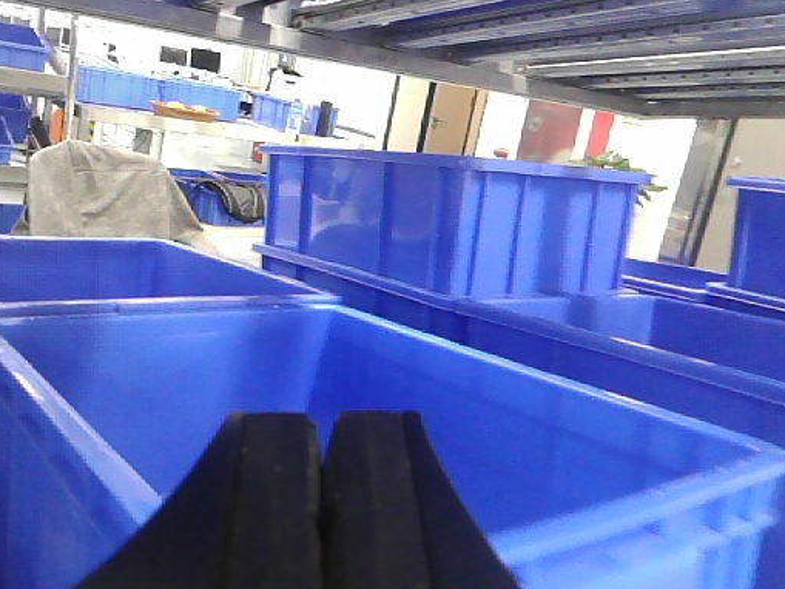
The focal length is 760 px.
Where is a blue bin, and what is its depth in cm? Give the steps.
Pixel: (446, 224)
Endpoints: (444, 293), (456, 156)
Size in the image = √((456 − 444)² + (293 − 156)²) = 138 px
Physical size ≈ 14.9 cm
Depth = focal length × physical size ÷ size in the image = 760 × 14.9 ÷ 138 = 82.1 cm
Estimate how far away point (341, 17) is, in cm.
98.5
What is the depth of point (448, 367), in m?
0.56
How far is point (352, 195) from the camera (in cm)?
95.9
